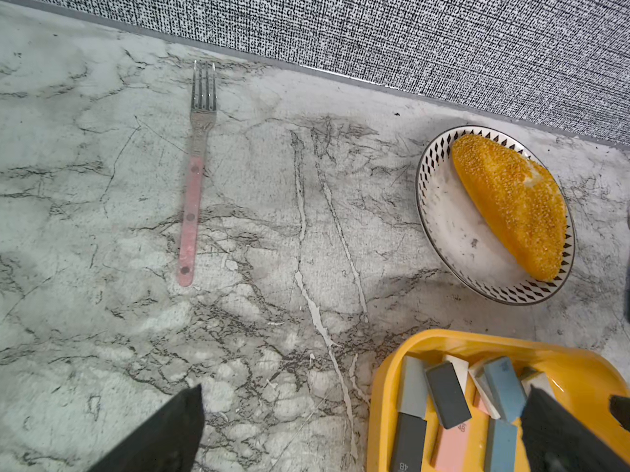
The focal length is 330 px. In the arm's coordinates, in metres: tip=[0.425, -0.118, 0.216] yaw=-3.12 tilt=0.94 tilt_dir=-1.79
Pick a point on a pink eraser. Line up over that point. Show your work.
Pink eraser: at (447, 462)
Spot straight below the gripper: (281, 388)
Offset right in the picture ≈ 0.141 m
Offset up in the picture ≈ -0.054 m
Picture right, in the arm's axes = (cos(yaw), sin(yaw)) = (cos(-3.12), sin(-3.12)) = (-1.000, -0.022)
Picture up, in the arm's axes = (-sin(yaw), cos(yaw)) = (0.022, -1.000)
Move = offset right × picture right + offset up × picture up = 0.141 × (-1.000, -0.022) + (-0.054) × (0.022, -1.000) = (-0.142, 0.051) m
Target = tip + move = (0.425, -0.118) + (-0.142, 0.051) = (0.283, -0.067) m
Distance to move = √((-0.142)² + 0.051²) = 0.151 m
Lined up to begin with (within 0.02 m)? 0.151 ≥ 0.02, so no
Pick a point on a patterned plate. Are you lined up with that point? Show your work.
Patterned plate: at (463, 240)
Spot straight below the gripper: (281, 388)
Offset right in the picture ≈ 0.187 m
Offset up in the picture ≈ 0.136 m
Picture right, in the arm's axes = (cos(yaw), sin(yaw)) = (cos(-3.12), sin(-3.12)) = (-1.000, -0.022)
Picture up, in the arm's axes = (-sin(yaw), cos(yaw)) = (0.022, -1.000)
Move = offset right × picture right + offset up × picture up = 0.187 × (-1.000, -0.022) + 0.136 × (0.022, -1.000) = (-0.184, -0.140) m
Target = tip + move = (0.425, -0.118) + (-0.184, -0.140) = (0.241, -0.258) m
Distance to move = √((-0.184)² + (-0.140)²) = 0.231 m
Lined up (within 0.02 m)? 0.231 ≥ 0.02, so no
